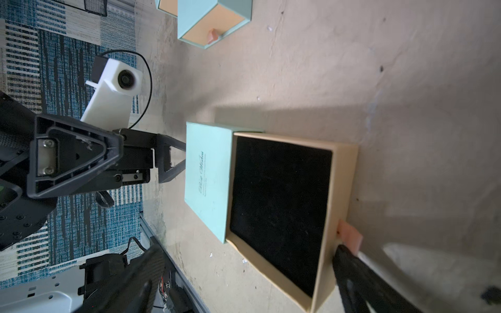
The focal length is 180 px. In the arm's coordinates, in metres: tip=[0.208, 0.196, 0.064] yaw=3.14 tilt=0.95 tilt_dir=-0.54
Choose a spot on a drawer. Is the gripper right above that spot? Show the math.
Drawer: at (341, 189)
Spot straight below the gripper: (283, 238)
Offset right in the picture ≈ 0.032 m
Offset up in the picture ≈ 0.034 m
Picture right, in the arm's axes = (cos(yaw), sin(yaw)) = (cos(3.14), sin(3.14)) = (-1.000, 0.002)
Picture up, in the arm's axes = (-sin(yaw), cos(yaw)) = (-0.002, -1.000)
Move = offset right × picture right + offset up × picture up = 0.032 × (-1.000, 0.002) + 0.034 × (-0.002, -1.000) = (-0.032, -0.034) m
Goal = tip + move = (0.208, 0.196) + (-0.032, -0.034) = (0.176, 0.162) m
Length of the move = √((-0.032)² + (-0.034)²) = 0.047 m
Lined up (within 0.02 m)? 0.047 ≥ 0.02, so no
